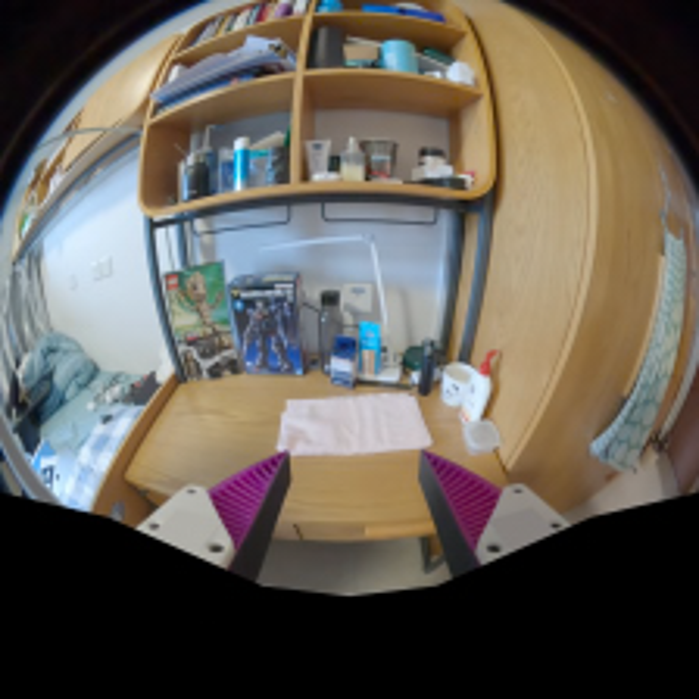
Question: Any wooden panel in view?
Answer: yep

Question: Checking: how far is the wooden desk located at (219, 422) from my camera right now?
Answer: 648 mm

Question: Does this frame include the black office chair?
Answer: nope

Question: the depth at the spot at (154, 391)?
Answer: 928 mm

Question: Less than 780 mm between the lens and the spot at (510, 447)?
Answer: yep

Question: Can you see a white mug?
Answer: yep

